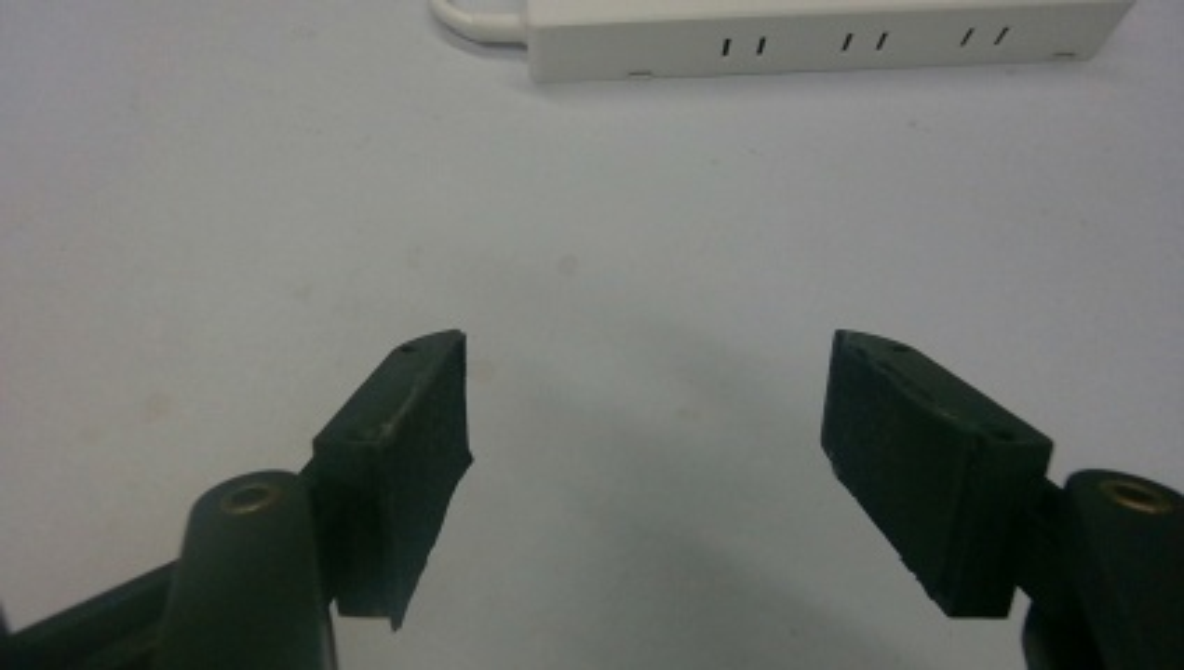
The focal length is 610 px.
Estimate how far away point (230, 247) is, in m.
0.19
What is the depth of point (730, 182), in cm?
20.2
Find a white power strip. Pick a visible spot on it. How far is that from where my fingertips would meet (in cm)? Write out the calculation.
Where the fingertips would meet: at (639, 369), depth ≈ 11.2 cm
White power strip: at (590, 37), depth ≈ 21.0 cm
Forward = object depth - fingertip depth = 21.0 - 11.2 = 9.8 cm
Right of the fingertips ≈ -0.9 cm
Down from the fingertips ≈ -11.0 cm
Distance = √(forward² + right² + down²) = √(9.8² + (-0.9)² + (-11.0)²) = 14.8 cm
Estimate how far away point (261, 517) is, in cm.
6.2
